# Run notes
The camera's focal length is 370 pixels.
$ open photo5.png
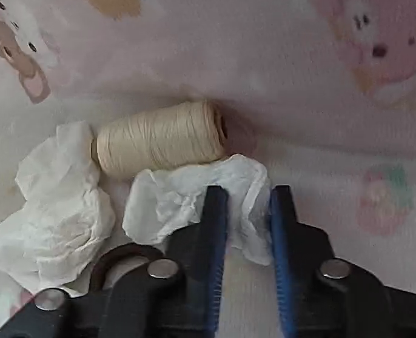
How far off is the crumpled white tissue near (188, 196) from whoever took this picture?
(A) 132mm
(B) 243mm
(A) 132mm
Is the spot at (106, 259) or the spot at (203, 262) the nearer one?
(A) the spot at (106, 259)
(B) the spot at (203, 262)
(B) the spot at (203, 262)
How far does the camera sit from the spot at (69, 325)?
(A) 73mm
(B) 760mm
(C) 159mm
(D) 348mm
(A) 73mm
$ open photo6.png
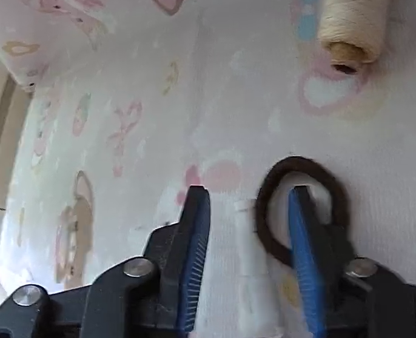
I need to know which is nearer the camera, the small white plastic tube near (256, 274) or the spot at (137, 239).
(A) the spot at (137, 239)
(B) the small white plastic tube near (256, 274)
(B) the small white plastic tube near (256, 274)
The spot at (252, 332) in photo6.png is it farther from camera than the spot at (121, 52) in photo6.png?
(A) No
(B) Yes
(A) No
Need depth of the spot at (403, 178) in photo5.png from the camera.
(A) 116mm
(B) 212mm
(A) 116mm
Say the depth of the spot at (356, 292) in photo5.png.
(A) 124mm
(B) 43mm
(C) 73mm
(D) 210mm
(C) 73mm
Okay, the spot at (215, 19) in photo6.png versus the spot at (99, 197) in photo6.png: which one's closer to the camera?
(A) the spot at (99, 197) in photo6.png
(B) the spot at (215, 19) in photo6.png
(B) the spot at (215, 19) in photo6.png
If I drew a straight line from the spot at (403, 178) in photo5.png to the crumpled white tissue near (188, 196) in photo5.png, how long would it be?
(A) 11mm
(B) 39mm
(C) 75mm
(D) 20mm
(C) 75mm
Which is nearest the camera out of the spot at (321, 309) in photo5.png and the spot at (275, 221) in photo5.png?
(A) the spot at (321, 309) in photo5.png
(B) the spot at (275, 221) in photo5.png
(A) the spot at (321, 309) in photo5.png
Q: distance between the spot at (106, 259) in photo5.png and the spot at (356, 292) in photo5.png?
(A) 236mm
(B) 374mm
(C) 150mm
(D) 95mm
(D) 95mm
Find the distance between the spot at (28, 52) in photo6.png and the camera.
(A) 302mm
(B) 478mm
(A) 302mm
